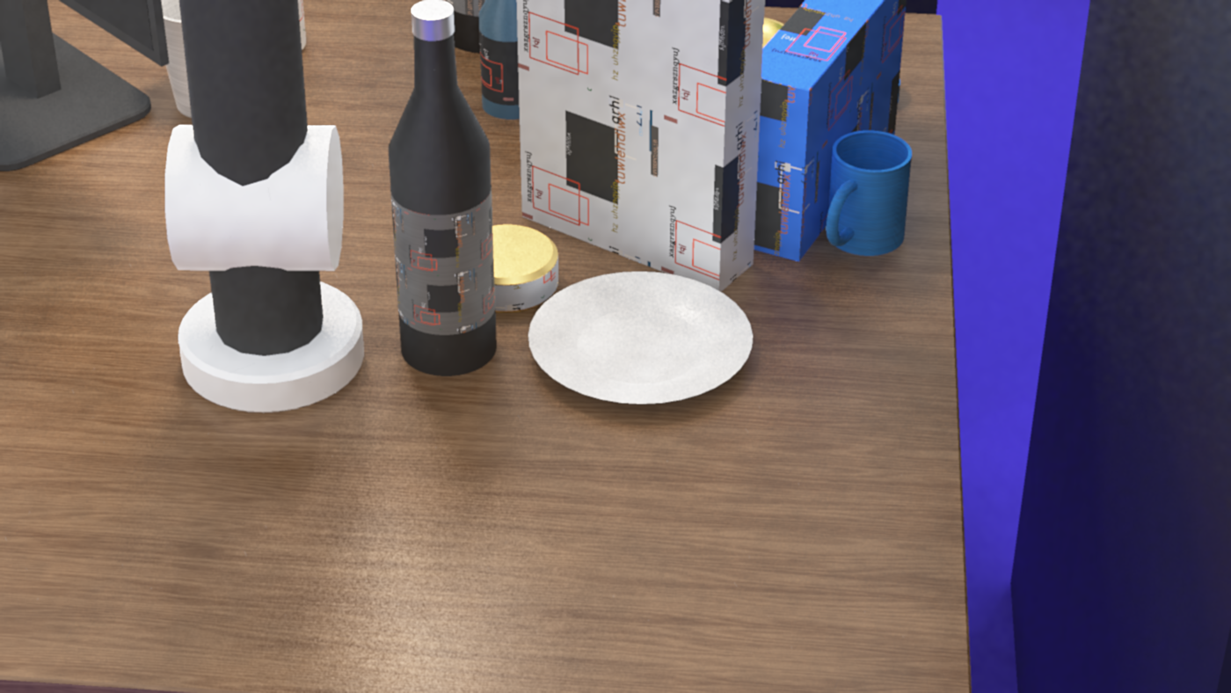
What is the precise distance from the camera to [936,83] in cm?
220.3

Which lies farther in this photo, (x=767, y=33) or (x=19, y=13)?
(x=767, y=33)

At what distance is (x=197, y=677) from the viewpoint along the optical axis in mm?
1566

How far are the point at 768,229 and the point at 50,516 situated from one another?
2.085ft

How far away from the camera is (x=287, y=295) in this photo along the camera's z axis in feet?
5.812

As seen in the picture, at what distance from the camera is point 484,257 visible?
1.790 meters

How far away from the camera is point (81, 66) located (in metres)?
2.206

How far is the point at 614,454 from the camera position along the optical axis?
1.758 metres

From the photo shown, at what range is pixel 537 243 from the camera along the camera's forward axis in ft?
6.309

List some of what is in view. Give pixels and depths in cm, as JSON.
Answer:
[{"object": "box", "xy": [818, 105], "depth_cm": 189.8}, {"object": "bottle", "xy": [441, 212], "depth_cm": 174.5}]

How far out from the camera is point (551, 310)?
74.17 inches

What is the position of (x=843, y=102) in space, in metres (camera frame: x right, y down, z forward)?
(0.190, -0.203, 1.959)

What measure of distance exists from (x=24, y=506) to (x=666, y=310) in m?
0.528

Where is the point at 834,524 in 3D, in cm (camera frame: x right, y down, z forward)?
(15.8, 12.8, 169.4)

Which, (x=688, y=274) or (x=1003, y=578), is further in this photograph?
(x=1003, y=578)

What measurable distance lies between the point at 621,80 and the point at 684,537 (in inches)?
15.71

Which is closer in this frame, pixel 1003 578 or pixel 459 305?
pixel 459 305

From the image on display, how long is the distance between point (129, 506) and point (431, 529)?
222mm
